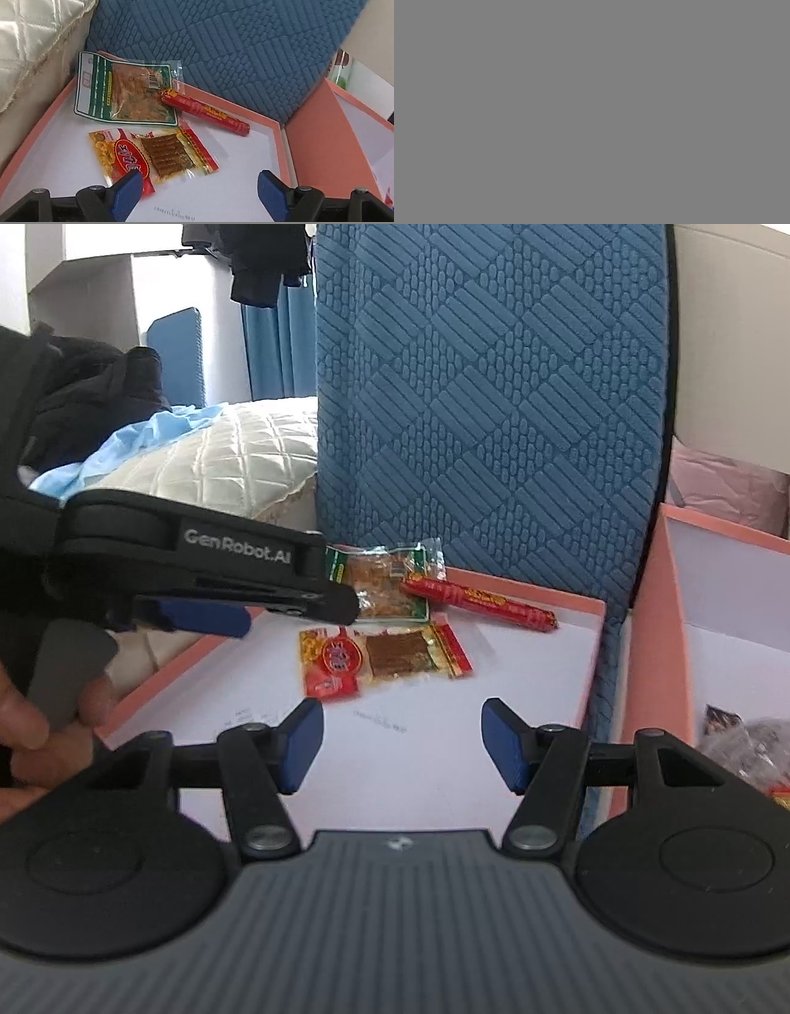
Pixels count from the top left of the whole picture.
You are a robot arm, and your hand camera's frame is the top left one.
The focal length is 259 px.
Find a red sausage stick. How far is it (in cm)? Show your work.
Pixel: (207, 112)
Opposite edges: (161, 93), (249, 132)
Apparent span = √((249 − 161)² + (132 − 93)²) = 96 px
Actual span ≈ 14.3 cm
Depth = focal length × actual span ÷ apparent span = 259 × 14.3 ÷ 96 = 38.6 cm
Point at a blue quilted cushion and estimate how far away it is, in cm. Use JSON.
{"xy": [236, 1], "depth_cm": 31.0}
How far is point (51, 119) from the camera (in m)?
0.27
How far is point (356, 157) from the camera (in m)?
0.30
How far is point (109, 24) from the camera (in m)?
0.33
